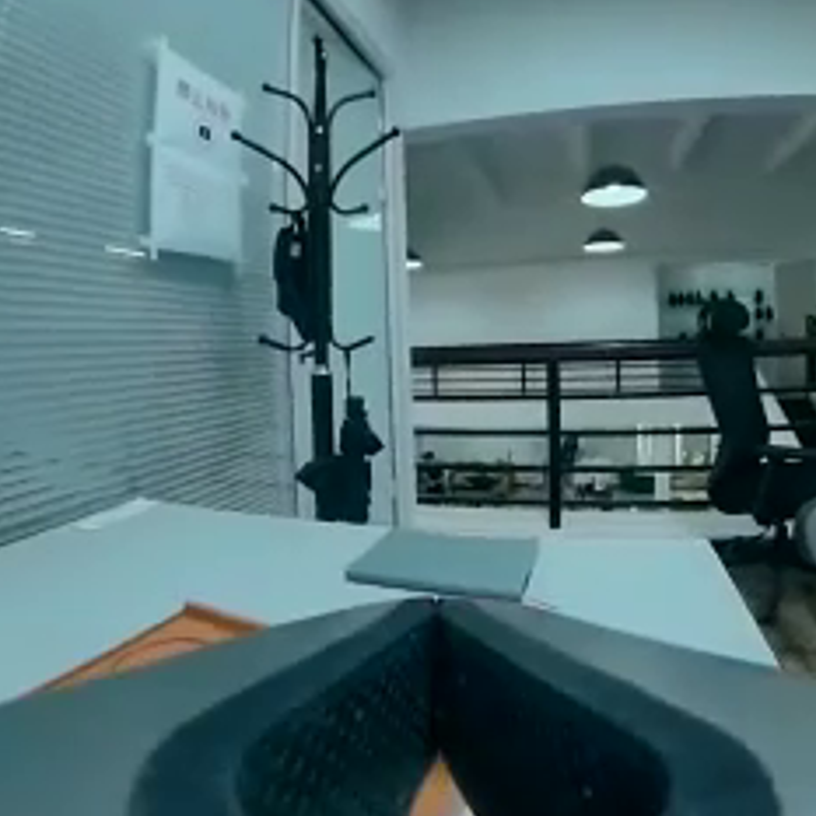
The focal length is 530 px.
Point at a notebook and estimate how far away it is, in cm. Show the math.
Position in the image: (446, 565)
Endpoints: (359, 558), (534, 570)
Apparent size = sqrt((534 - 359)^2 + (570 - 558)^2) = 175 px
Real size ≈ 22.4 cm
Depth = focal length * real size / apparent size = 530 * 22.4 / 175 = 67.8 cm
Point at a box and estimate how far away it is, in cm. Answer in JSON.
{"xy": [141, 649], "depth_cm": 34.5}
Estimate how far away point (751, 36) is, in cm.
217.2
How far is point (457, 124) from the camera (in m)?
2.66
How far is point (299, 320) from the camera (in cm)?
118.3
